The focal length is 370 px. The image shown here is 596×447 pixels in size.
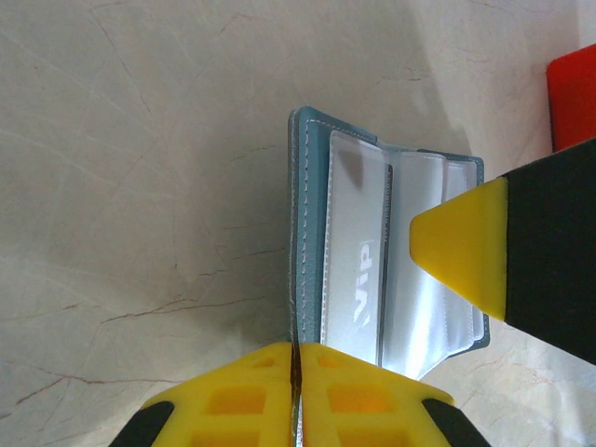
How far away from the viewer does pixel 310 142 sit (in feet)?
0.32

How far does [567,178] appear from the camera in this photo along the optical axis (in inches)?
3.06

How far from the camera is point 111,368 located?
96 mm

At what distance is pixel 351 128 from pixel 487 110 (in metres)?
0.14

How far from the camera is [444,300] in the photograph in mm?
159

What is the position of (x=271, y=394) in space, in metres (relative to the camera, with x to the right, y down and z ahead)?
(-0.004, 0.031, 0.066)

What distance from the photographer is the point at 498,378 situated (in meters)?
0.23

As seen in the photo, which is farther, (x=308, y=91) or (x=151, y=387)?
(x=308, y=91)

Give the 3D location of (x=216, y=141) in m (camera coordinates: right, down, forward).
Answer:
(-0.023, -0.025, 0.111)

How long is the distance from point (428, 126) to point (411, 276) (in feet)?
0.25

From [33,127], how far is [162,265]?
46 mm

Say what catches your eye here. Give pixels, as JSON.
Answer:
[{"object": "clear pockets", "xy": [419, 307]}]

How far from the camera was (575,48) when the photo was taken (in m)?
0.29

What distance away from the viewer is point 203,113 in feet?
0.35

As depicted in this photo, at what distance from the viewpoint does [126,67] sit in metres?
0.10

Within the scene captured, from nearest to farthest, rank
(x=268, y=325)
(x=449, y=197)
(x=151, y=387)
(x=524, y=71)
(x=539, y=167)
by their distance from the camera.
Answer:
(x=539, y=167)
(x=151, y=387)
(x=268, y=325)
(x=449, y=197)
(x=524, y=71)

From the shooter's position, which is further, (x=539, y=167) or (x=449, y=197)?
(x=449, y=197)

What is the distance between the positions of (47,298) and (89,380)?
0.02 metres
